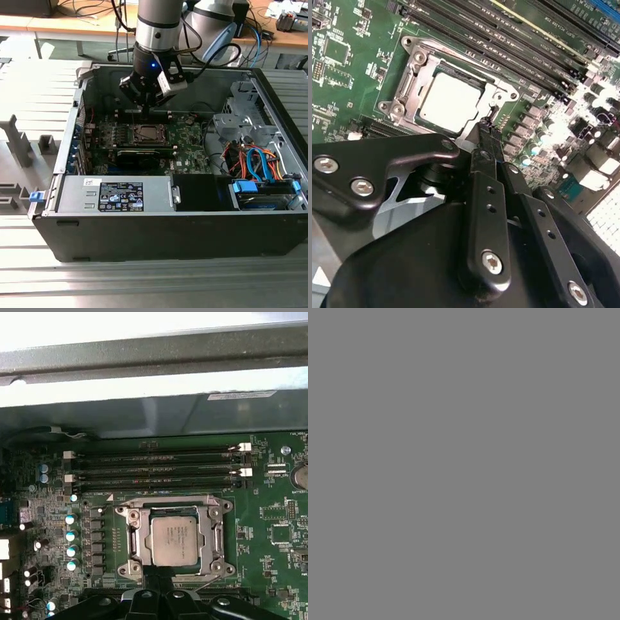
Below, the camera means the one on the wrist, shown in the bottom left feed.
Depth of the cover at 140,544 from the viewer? about 21.8 cm
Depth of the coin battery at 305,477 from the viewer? about 21.9 cm
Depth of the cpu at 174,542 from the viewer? about 21.7 cm
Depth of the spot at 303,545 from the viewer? about 22.3 cm
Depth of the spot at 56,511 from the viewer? about 22.8 cm
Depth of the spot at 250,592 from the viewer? about 22.3 cm
